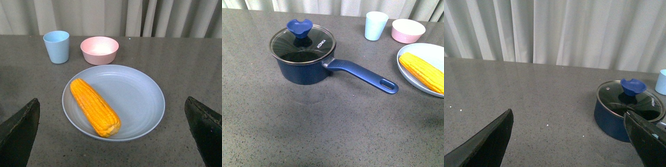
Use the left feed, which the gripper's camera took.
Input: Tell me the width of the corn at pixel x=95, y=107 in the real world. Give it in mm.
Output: 49
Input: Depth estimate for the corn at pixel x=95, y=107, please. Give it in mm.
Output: 341
